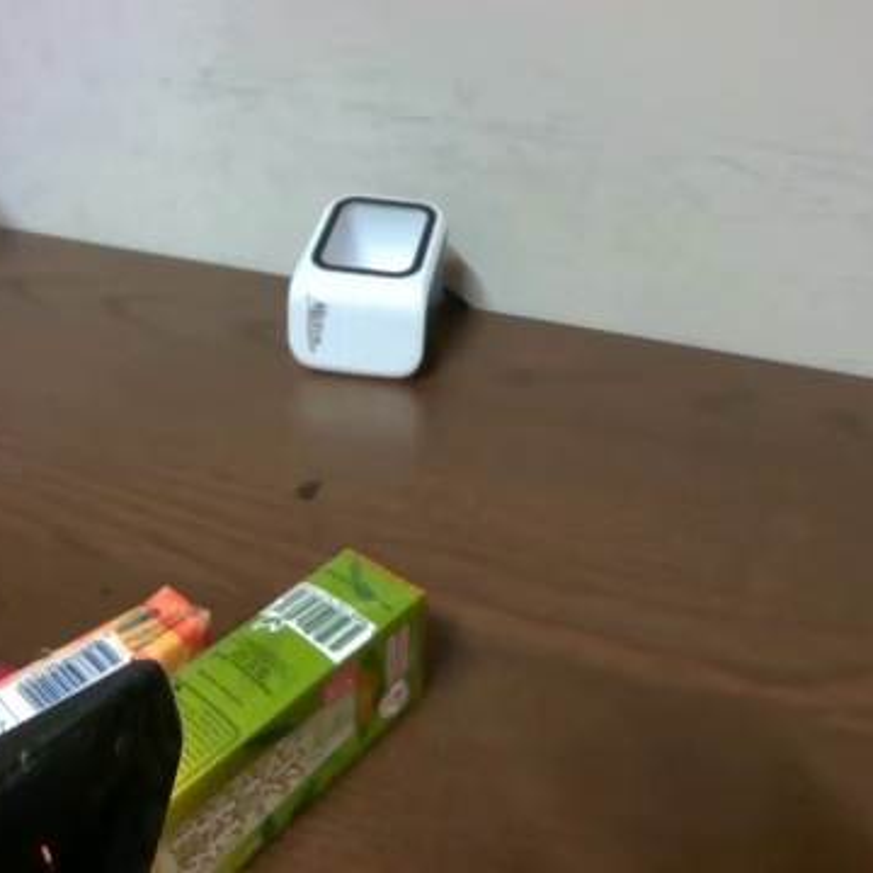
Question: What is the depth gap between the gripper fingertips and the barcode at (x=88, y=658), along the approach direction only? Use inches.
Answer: 4.2 inches

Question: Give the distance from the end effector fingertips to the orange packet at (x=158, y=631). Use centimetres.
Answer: 19.3 centimetres

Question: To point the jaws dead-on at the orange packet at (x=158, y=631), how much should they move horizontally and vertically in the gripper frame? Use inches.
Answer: Left 4.9 inches, down 3.3 inches

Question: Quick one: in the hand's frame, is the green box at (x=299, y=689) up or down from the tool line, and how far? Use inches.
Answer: Down 3.5 inches

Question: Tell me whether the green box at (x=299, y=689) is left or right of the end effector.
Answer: Left

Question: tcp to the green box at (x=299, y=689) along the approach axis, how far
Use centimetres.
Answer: 10.3 centimetres

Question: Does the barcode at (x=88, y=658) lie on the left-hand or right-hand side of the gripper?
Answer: Left

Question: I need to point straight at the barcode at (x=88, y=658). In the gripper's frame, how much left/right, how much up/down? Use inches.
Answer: Left 5.4 inches, down 3.3 inches

